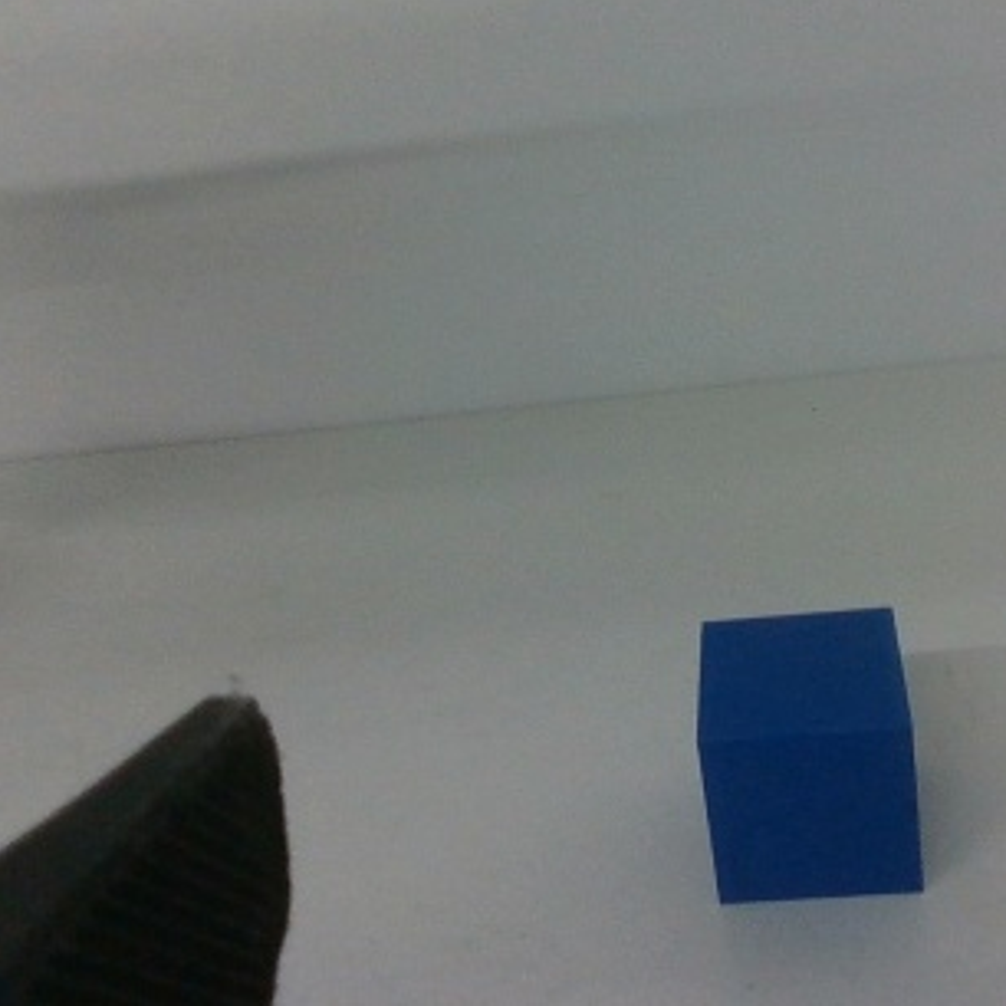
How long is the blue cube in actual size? Roughly 2.6 inches
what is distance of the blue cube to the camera Roughly 13.3 inches
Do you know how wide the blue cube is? Roughly 1.9 inches
